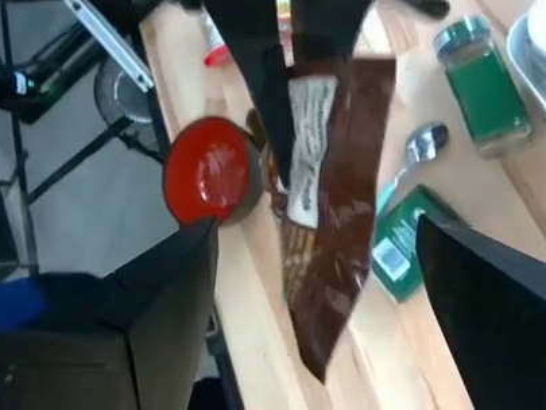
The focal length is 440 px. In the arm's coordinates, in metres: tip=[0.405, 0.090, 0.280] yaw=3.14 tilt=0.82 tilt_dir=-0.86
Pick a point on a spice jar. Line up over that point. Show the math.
Spice jar: pixel (477, 73)
Spot straight below the gripper: (357, 241)
Gap right in the image ~ -0.002 m
Gap up in the image ~ 0.136 m
Image right, in the arm's axes = (cos(yaw), sin(yaw)) = (cos(3.14), sin(3.14)) = (-1.000, 0.002)
Image up, in the arm's axes = (-sin(yaw), cos(yaw)) = (-0.002, -1.000)
Move = gap right * image right + gap up * image up = -0.002 * (-1.000, 0.002) + 0.136 * (-0.002, -1.000) = (0.002, -0.136) m
Target = tip + move = (0.405, 0.090) + (0.002, -0.136) = (0.407, -0.046) m
Length of the move = sqrt(0.002**2 + (-0.136)**2) = 0.136 m
Lined up before the move (within 0.02 m)? 0.136 >= 0.02, so no
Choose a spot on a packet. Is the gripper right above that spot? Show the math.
Packet: pixel (339, 88)
Spot straight below the gripper: (357, 241)
Gap right in the image ~ 0.000 m
Gap up in the image ~ 0.043 m
Image right, in the arm's axes = (cos(yaw), sin(yaw)) = (cos(3.14), sin(3.14)) = (-1.000, 0.002)
Image up, in the arm's axes = (-sin(yaw), cos(yaw)) = (-0.002, -1.000)
Move = gap right * image right + gap up * image up = 0.000 * (-1.000, 0.002) + 0.043 * (-0.002, -1.000) = (0.000, -0.043) m
Target = tip + move = (0.405, 0.090) + (0.000, -0.043) = (0.405, 0.047) m
Length of the move = sqrt(0.000**2 + (-0.043)**2) = 0.043 m
Lined up (within 0.02 m)? 0.043 >= 0.02, so no
